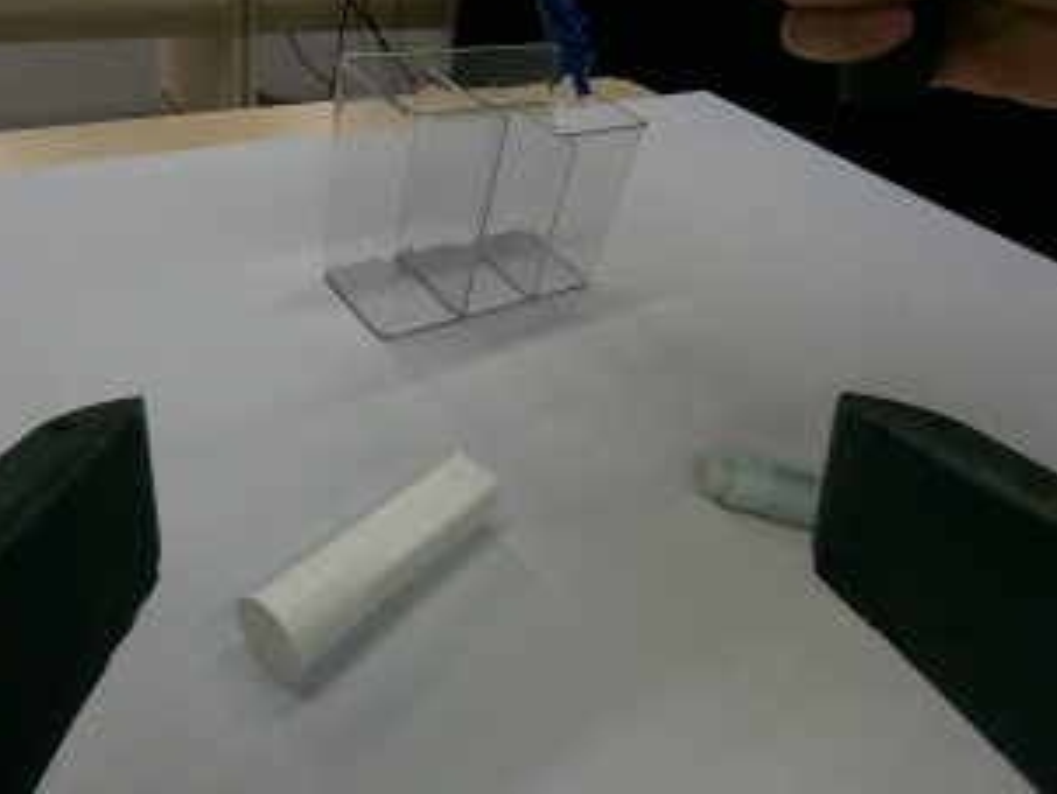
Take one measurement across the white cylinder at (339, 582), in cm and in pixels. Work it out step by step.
Actual size: about 8.9 cm
Edge pixels: (257, 659), (471, 463)
Apparent size = sqrt((471 - 257)^2 + (659 - 463)^2) = 290 px
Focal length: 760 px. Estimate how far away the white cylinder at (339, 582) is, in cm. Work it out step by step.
Distance = focal length * actual size / apparent size = 760 * 8.9 / 290 = 23.3 cm
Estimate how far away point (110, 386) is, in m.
0.282
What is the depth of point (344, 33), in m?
1.854
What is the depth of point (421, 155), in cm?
27.7
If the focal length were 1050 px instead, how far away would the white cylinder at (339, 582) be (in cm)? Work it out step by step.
Distance = focal length * actual size / apparent size = 1050 * 8.9 / 290 = 32.2 cm
